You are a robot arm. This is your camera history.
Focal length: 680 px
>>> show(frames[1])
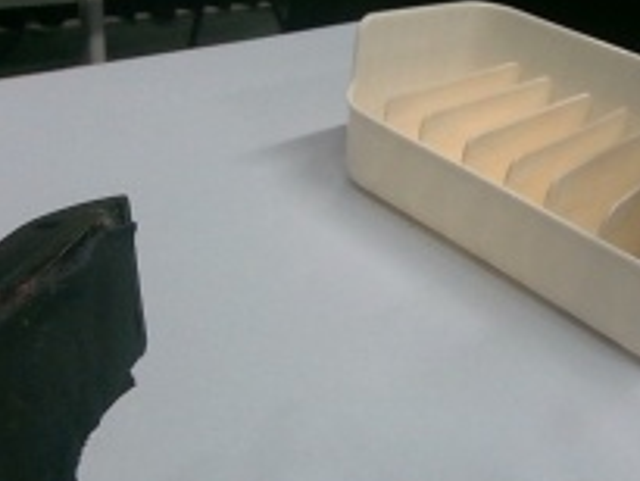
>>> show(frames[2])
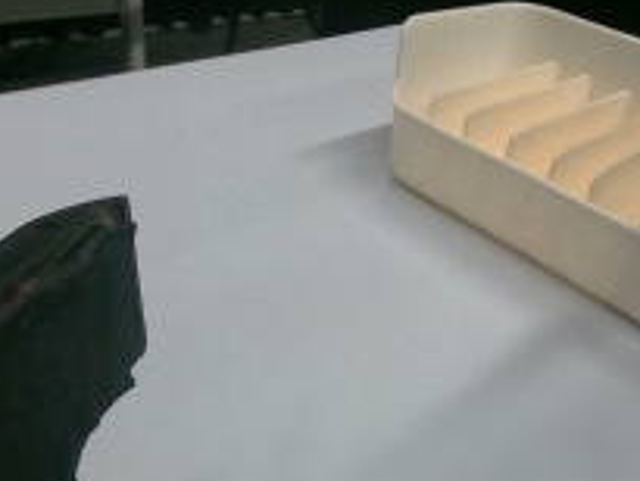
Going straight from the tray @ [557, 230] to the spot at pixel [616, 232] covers 3 centimetres.
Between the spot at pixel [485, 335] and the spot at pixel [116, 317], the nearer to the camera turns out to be the spot at pixel [116, 317].
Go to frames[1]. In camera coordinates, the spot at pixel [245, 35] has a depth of 242 centimetres.
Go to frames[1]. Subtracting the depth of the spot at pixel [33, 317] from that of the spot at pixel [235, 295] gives 24 centimetres.
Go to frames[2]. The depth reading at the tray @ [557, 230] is 31 centimetres.
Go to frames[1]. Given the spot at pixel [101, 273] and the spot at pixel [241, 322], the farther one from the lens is the spot at pixel [241, 322].
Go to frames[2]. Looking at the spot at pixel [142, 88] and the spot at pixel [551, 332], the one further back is the spot at pixel [142, 88].
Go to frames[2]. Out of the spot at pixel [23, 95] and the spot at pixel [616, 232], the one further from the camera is the spot at pixel [23, 95].
